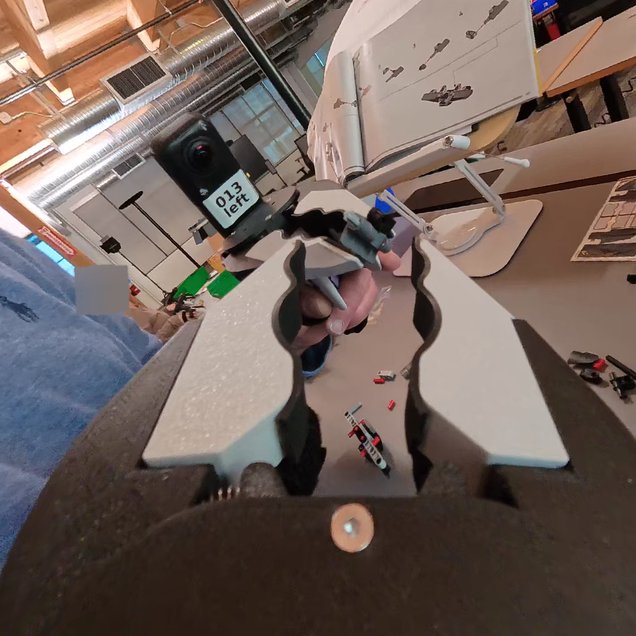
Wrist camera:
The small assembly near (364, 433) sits 0.377 metres from the camera.
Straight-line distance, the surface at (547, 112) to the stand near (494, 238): 3.377 metres.
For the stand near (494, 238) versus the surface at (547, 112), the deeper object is the surface at (547, 112).
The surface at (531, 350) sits 0.080 metres from the camera.
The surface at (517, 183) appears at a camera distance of 0.572 metres.
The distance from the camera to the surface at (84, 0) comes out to 3.597 metres.
